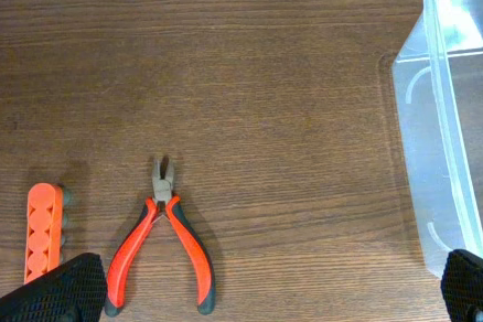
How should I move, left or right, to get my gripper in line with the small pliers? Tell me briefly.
Left, I think.
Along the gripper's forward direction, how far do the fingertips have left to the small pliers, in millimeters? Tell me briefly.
Something like 142 mm.
